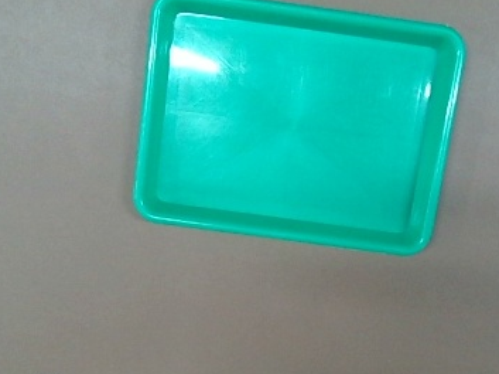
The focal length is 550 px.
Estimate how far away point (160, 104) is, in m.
0.608
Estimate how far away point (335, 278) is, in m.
0.652
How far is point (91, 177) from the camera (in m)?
0.630
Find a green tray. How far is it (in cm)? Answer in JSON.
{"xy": [298, 122], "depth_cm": 62.0}
